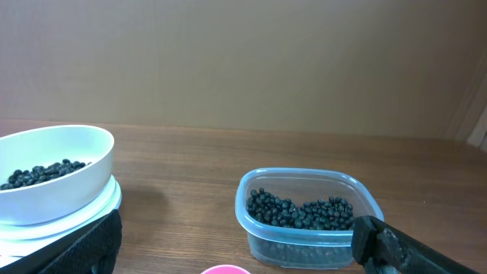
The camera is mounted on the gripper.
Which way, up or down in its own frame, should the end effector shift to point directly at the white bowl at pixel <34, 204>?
Down.
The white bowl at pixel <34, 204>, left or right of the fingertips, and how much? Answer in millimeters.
Left by 215 mm.
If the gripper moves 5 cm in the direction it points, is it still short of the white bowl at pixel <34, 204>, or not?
Yes.
